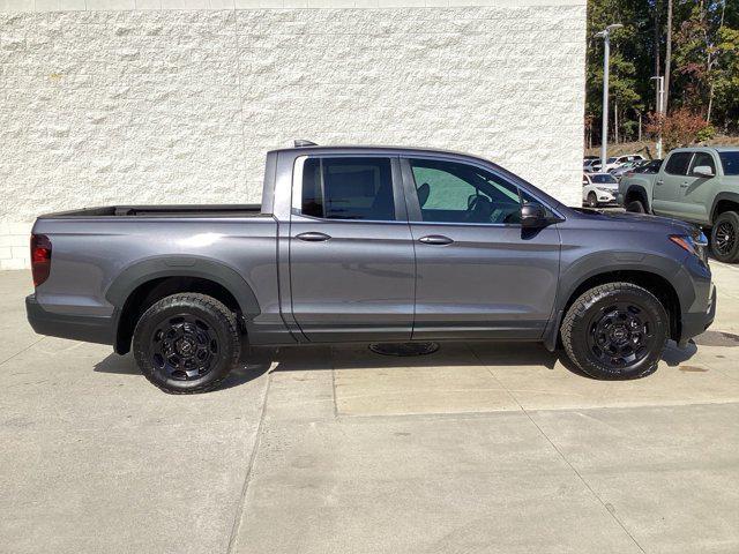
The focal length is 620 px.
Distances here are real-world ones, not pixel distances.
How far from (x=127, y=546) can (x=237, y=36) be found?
891cm

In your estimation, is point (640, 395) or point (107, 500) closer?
point (107, 500)

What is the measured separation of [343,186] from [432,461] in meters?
2.16

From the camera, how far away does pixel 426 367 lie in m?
5.33

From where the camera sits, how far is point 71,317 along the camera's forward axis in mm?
4641

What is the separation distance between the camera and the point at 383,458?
371 centimetres

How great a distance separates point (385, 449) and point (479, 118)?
7.87 meters

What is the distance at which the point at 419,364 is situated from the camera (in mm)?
5422

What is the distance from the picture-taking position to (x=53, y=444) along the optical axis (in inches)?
157

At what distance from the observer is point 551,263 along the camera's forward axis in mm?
4727

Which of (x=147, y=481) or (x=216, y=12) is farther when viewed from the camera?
(x=216, y=12)

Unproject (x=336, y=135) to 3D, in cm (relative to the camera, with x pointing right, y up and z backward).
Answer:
(-55, 238, -1049)

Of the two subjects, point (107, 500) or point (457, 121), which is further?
point (457, 121)

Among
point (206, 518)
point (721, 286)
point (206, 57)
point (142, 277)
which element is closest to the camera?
point (206, 518)

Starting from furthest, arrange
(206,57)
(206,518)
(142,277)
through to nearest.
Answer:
(206,57), (142,277), (206,518)

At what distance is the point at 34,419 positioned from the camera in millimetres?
4395

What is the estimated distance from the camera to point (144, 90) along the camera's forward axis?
1019 centimetres

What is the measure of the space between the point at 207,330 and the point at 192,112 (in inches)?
260

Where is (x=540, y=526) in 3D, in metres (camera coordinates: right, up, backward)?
(0.83, -1.20, -3.00)

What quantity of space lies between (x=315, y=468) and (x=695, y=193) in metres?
9.85

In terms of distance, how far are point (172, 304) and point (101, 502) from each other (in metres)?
1.68

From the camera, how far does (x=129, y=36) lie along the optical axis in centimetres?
1005

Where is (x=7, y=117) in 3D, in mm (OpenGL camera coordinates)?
(-5930, 2620, -10211)
